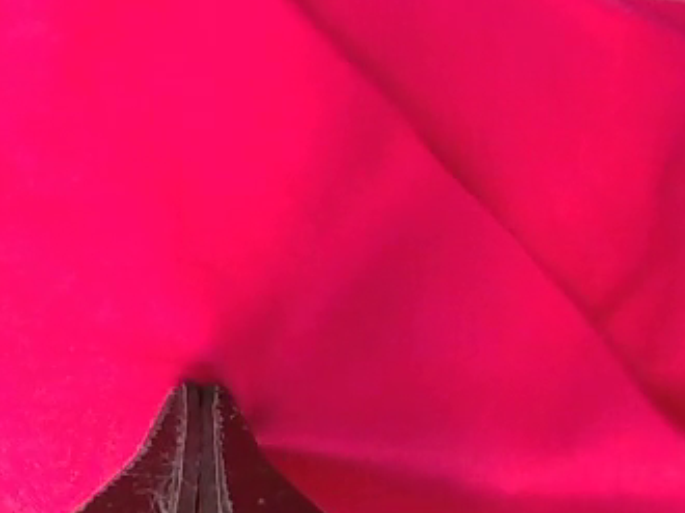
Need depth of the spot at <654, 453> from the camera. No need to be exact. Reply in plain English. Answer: I'd say 0.15 meters.
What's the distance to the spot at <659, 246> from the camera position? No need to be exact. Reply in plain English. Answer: That's 0.14 meters.
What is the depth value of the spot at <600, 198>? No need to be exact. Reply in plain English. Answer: Depth: 0.14 meters.
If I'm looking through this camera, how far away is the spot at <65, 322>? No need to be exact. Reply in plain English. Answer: 0.15 meters.
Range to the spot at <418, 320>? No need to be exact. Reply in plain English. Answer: Maybe 0.14 meters.
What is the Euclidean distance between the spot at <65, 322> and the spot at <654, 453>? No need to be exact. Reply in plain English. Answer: Just about 0.11 meters.
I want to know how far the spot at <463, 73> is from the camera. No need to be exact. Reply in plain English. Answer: Maybe 0.14 meters.
